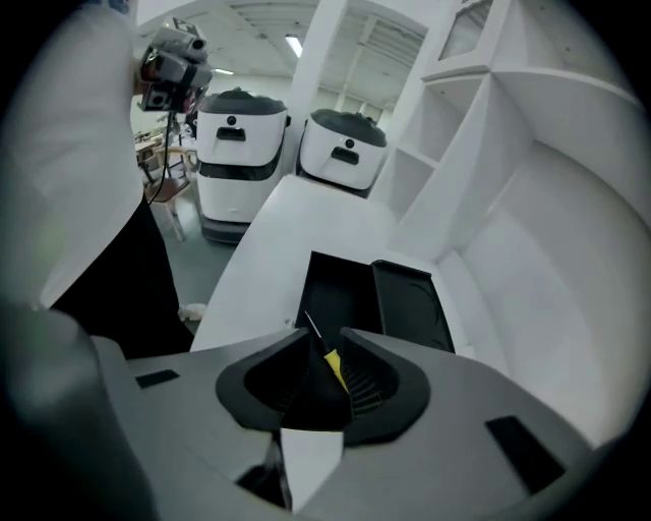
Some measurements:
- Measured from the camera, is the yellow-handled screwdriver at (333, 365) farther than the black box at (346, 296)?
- No
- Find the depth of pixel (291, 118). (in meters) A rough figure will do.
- Approximately 1.02 meters
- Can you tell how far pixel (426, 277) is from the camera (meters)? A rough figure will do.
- Approximately 0.27 meters
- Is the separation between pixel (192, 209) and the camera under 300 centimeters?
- Yes
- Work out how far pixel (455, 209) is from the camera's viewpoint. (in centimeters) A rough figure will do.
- Approximately 31 centimeters
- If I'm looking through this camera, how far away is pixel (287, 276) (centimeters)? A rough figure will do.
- Approximately 27 centimeters
